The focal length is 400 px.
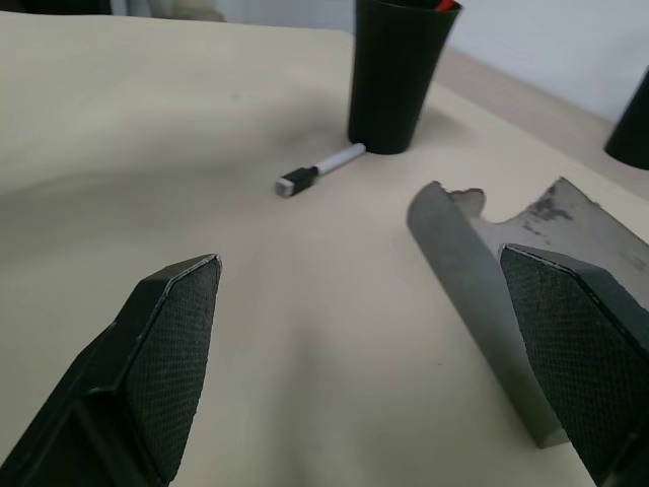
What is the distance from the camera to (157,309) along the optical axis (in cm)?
6.7

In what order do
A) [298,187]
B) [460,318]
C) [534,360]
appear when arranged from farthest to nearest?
[298,187] > [460,318] > [534,360]

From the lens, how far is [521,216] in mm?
287

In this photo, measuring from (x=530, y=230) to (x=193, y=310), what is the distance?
0.26 metres

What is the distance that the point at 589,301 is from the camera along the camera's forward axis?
0.225 feet

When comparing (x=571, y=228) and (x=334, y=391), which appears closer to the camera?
(x=334, y=391)

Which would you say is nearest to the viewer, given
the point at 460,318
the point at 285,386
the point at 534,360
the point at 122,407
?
the point at 122,407

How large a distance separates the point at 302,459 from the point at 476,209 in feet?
0.65

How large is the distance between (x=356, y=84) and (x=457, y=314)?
0.656 ft

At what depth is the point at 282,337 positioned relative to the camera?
0.599 feet

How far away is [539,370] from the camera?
0.08m

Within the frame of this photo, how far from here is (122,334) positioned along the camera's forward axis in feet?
0.20

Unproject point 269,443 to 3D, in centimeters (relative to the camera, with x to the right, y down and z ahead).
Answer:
(-1.9, 7.3, 14.5)

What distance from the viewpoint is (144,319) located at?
0.06 m

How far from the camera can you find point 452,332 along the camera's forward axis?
20.2 centimetres

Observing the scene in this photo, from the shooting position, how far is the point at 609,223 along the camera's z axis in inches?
9.63

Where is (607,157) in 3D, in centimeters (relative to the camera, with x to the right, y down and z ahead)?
(30.8, -9.1, 42.7)

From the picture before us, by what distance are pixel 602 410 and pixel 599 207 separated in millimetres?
231

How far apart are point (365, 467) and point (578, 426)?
92mm

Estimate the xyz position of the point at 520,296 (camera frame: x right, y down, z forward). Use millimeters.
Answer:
(47, 13, 93)

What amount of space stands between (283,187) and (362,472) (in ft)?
0.58

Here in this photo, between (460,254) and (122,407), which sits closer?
(122,407)

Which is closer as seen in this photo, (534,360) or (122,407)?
(122,407)
